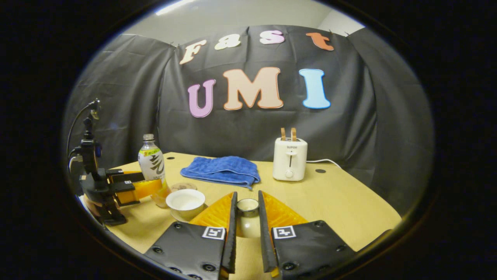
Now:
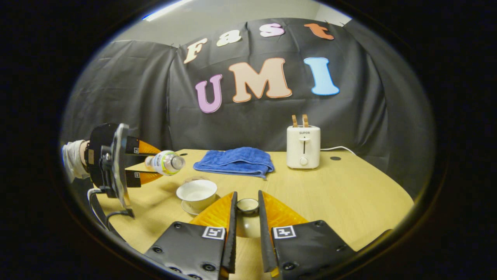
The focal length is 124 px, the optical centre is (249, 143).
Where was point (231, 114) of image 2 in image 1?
[221, 120]
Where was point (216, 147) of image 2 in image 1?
[203, 153]
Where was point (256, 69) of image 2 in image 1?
[251, 77]
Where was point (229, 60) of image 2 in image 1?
[225, 66]
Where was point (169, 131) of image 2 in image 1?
[157, 132]
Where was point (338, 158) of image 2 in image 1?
[323, 171]
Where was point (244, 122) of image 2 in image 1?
[233, 130]
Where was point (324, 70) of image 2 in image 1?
[318, 83]
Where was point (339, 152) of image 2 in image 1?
[324, 164]
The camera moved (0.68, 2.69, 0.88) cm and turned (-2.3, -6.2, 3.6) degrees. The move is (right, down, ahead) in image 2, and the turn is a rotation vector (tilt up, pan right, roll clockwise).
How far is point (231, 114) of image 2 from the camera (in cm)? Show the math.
Same point in image 1: (221, 120)
Lens distortion: small
Without the rotation = (221, 120) rotated by (2.3, 6.2, -3.6) degrees = (233, 117)
Shift in y = 117 − 114 = 3 px, too small to triangulate
Depth by eye ≈ 77.4 cm
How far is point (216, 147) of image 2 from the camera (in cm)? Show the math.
Same point in image 1: (203, 153)
Lens distortion: small
Without the rotation = (203, 153) rotated by (2.3, 6.2, -3.6) degrees = (218, 150)
Shift in y = 150 − 147 = 3 px, too small to triangulate
Depth by eye ≈ 87.8 cm
